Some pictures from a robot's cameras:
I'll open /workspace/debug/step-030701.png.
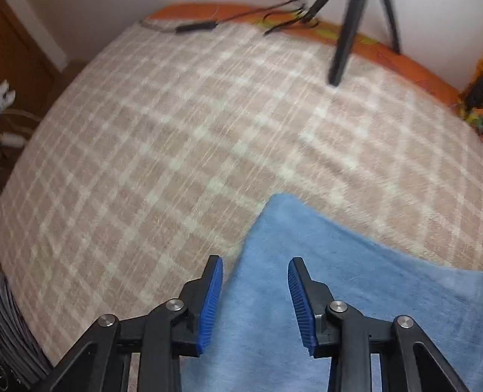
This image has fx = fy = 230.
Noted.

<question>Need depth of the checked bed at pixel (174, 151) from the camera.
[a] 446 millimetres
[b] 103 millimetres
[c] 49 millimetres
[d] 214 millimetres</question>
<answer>[d]</answer>
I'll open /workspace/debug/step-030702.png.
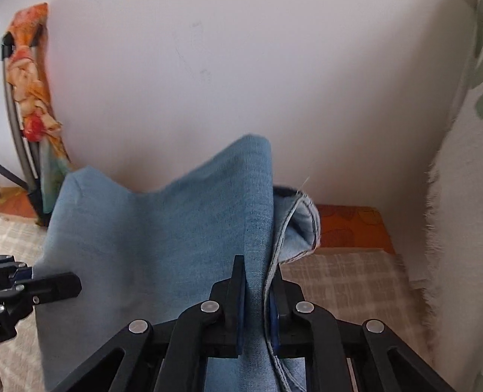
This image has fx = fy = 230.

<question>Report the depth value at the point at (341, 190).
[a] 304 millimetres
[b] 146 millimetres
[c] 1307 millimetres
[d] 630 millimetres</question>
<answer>[a]</answer>
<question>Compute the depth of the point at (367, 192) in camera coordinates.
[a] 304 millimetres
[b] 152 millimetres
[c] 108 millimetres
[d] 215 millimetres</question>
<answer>[a]</answer>
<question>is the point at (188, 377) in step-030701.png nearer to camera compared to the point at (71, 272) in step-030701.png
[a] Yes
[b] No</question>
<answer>[a]</answer>
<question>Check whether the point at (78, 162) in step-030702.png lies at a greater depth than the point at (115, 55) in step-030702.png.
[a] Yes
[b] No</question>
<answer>[a]</answer>
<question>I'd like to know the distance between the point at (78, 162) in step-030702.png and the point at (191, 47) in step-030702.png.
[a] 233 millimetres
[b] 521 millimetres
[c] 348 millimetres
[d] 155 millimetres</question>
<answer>[a]</answer>
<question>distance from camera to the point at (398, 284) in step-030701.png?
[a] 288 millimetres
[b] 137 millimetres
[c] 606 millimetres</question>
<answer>[b]</answer>
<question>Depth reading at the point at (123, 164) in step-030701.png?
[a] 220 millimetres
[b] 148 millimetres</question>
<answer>[a]</answer>
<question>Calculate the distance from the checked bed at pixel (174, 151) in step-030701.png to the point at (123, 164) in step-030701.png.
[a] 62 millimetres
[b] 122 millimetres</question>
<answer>[a]</answer>
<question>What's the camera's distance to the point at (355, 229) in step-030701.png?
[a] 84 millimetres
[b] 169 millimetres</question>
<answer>[b]</answer>
